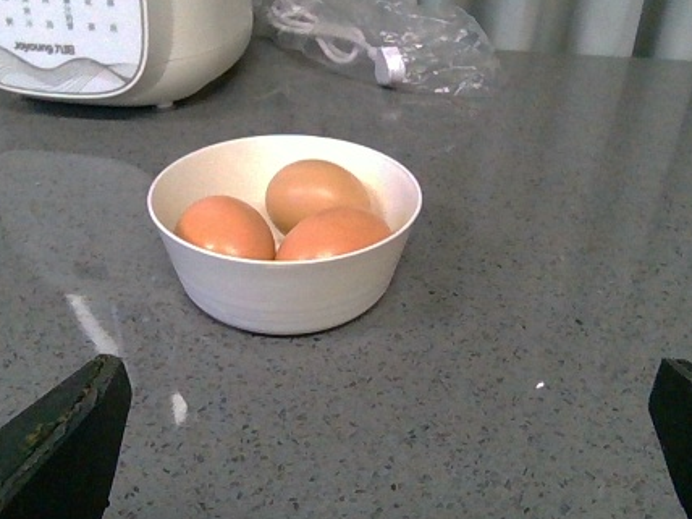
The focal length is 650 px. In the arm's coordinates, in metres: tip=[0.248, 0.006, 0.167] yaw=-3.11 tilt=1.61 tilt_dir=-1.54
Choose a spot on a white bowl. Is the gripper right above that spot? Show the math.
White bowl: at (265, 296)
Spot straight below the gripper: below the picture
Gap right in the picture ≈ -0.034 m
Gap up in the picture ≈ 0.131 m
Picture right, in the arm's axes = (cos(yaw), sin(yaw)) = (cos(-3.11), sin(-3.11)) = (-1.000, -0.032)
Picture up, in the arm's axes = (-sin(yaw), cos(yaw)) = (0.032, -1.000)
Move = gap right * picture right + gap up * picture up = -0.034 * (-1.000, -0.032) + 0.131 * (0.032, -1.000) = (0.038, -0.130) m
Goal = tip + move = (0.248, 0.006) + (0.038, -0.130) = (0.286, -0.124) m
Distance to move = sqrt(0.038^2 + (-0.130)^2) = 0.135 m
Lined up (within 0.02 m)? 0.135 >= 0.02, so no
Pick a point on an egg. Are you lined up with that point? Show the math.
Egg: at (222, 223)
Spot straight below the gripper: below the picture
Gap right in the picture ≈ -0.054 m
Gap up in the picture ≈ 0.163 m
Picture right, in the arm's axes = (cos(yaw), sin(yaw)) = (cos(-3.11), sin(-3.11)) = (-1.000, -0.032)
Picture up, in the arm's axes = (-sin(yaw), cos(yaw)) = (0.032, -1.000)
Move = gap right * picture right + gap up * picture up = -0.054 * (-1.000, -0.032) + 0.163 * (0.032, -1.000) = (0.059, -0.161) m
Goal = tip + move = (0.248, 0.006) + (0.059, -0.161) = (0.307, -0.155) m
Distance to move = sqrt(0.059^2 + (-0.161)^2) = 0.171 m
Lined up (within 0.02 m)? 0.171 >= 0.02, so no
